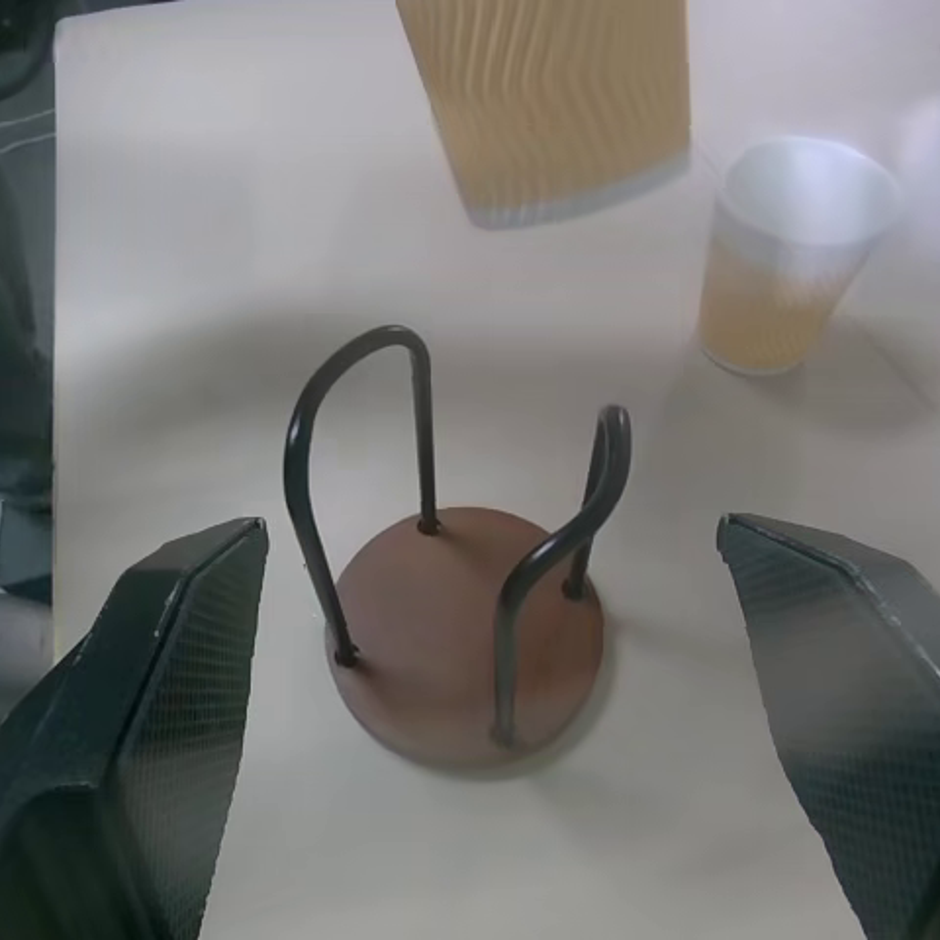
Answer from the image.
Q: How much is the width of the cup located at (803, 210)?
A: approximately 6.4 cm
Q: Find the depth of the cup located at (803, 210).
A: approximately 33.0 cm
Q: For this image, determine the depth of the holder.
A: approximately 29.0 cm
